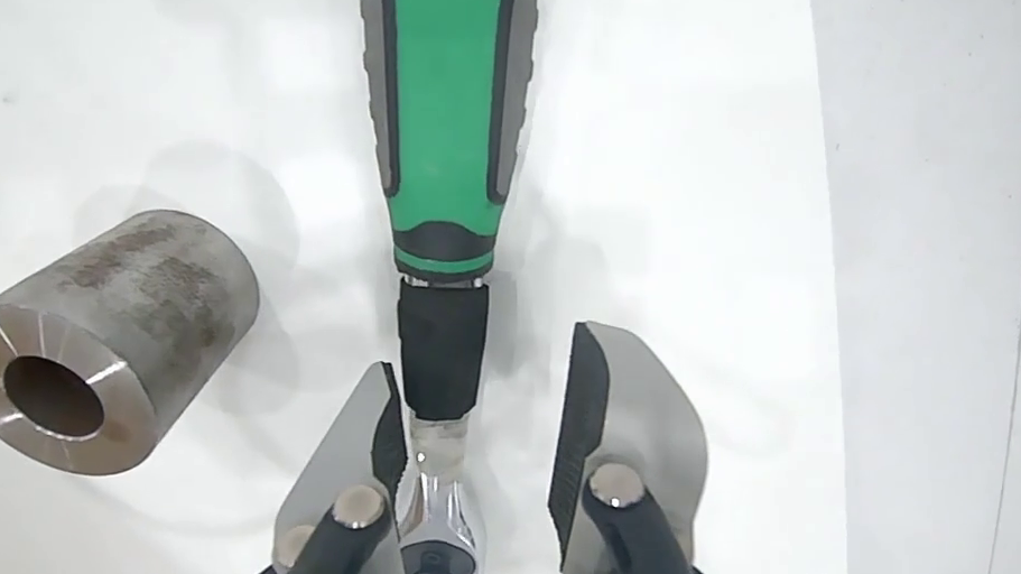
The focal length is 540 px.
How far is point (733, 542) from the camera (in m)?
0.191
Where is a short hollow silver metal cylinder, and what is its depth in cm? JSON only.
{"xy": [83, 362], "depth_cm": 9.1}
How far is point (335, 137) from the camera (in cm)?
11.8
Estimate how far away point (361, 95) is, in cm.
11.3
